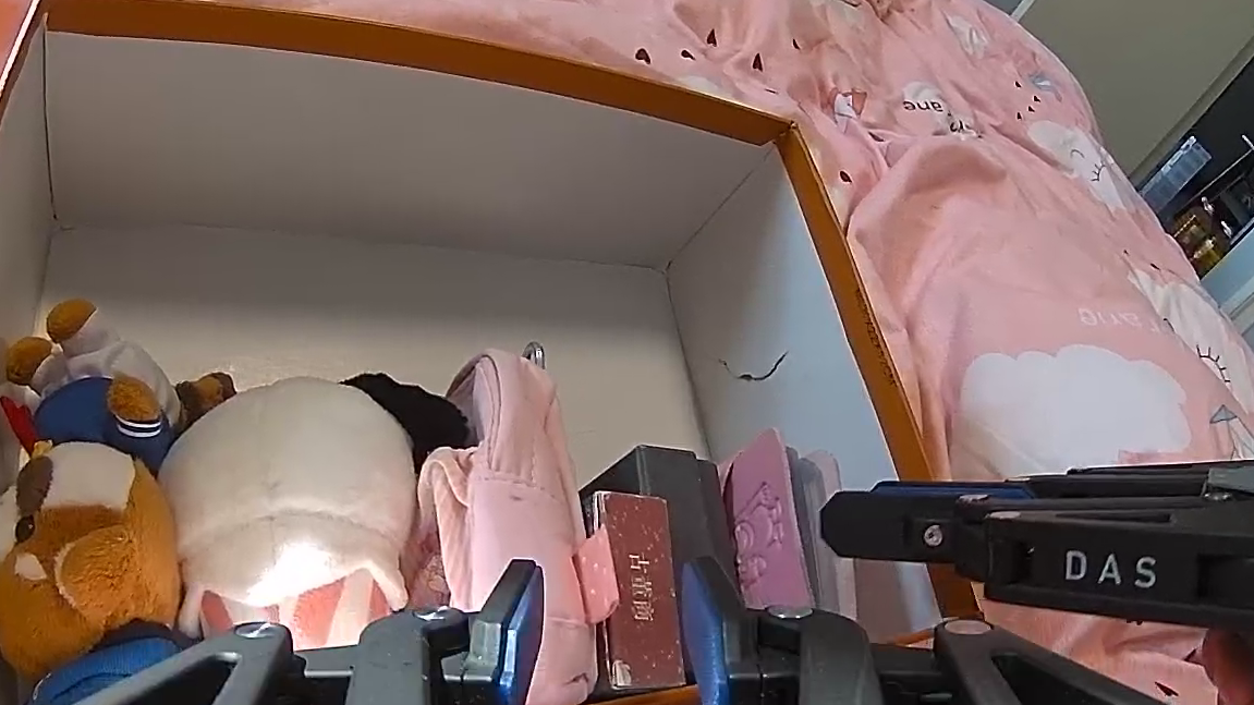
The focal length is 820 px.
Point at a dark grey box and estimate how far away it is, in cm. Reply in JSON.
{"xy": [672, 476], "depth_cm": 26.5}
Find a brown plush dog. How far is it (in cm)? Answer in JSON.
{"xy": [73, 563], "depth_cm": 16.0}
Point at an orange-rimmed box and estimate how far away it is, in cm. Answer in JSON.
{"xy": [400, 35], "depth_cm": 25.0}
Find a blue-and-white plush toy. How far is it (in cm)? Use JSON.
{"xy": [106, 400], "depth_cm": 19.9}
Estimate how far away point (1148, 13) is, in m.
1.835
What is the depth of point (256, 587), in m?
0.193
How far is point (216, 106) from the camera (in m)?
0.250
